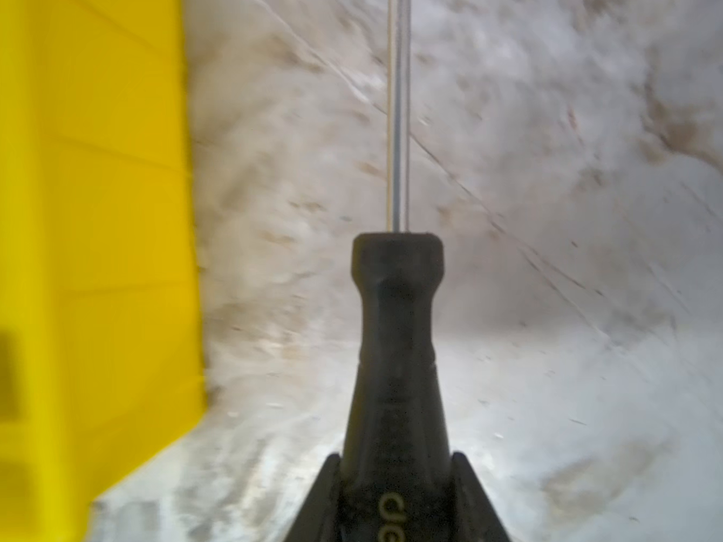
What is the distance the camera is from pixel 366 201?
0.164 m

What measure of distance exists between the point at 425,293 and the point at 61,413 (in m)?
0.111

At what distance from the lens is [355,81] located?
0.535ft

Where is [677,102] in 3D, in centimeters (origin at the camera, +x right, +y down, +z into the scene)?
(12.8, -6.4, 13.3)

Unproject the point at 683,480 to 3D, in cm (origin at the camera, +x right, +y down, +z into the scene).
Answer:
(13.4, 8.1, 13.9)

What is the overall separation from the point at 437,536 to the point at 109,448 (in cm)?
11.9

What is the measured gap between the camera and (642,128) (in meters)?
0.137

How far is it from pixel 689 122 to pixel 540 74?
6.2 centimetres

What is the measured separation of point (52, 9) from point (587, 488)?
0.250 m

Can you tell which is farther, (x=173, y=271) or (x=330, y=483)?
(x=173, y=271)

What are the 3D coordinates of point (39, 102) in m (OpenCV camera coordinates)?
(-0.091, -0.045, 0.113)

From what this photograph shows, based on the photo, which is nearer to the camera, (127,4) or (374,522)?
(374,522)

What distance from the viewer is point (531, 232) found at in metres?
0.148

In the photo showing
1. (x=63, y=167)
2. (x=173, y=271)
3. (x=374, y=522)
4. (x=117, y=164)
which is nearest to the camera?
(x=374, y=522)

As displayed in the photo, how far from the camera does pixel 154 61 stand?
161 millimetres

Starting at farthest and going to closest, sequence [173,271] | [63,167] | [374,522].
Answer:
[173,271]
[63,167]
[374,522]

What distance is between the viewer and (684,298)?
0.136 m

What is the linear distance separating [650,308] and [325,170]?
150 millimetres

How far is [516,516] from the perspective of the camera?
0.509ft

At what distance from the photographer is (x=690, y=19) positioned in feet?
0.429

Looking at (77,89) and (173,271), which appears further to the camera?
(173,271)

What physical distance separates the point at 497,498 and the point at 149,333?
0.522ft

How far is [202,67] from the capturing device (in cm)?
17.9
